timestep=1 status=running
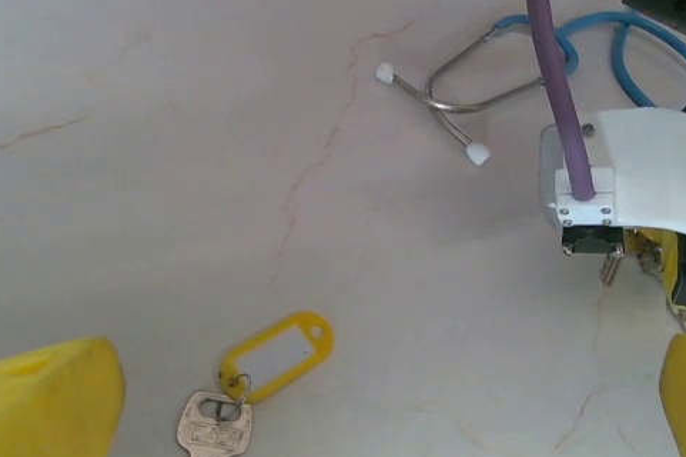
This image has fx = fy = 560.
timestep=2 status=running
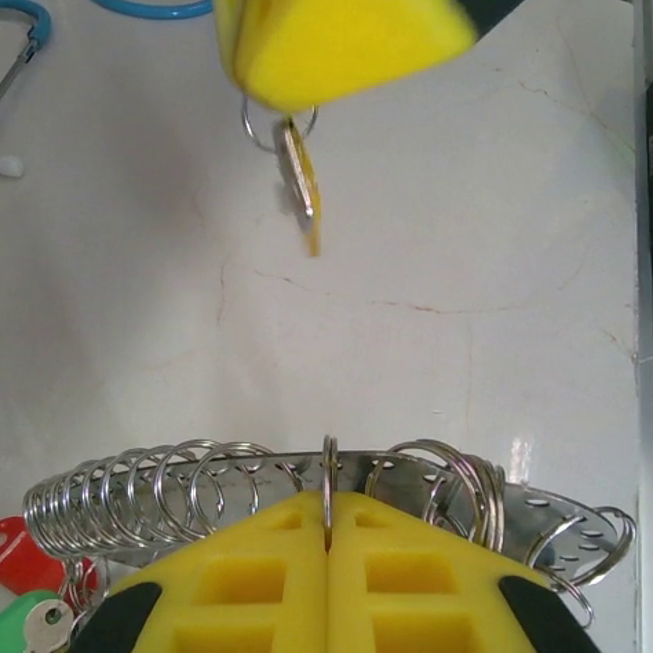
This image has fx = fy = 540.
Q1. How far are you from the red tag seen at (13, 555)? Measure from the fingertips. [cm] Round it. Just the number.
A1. 17

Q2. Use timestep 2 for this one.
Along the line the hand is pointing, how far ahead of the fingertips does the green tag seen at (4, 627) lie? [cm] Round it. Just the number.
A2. 5

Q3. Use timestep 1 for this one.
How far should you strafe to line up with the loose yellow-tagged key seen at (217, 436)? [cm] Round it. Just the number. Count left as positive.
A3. +6

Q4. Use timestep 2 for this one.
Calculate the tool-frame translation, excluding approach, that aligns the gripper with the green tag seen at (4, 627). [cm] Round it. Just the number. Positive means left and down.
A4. (+11, +10)

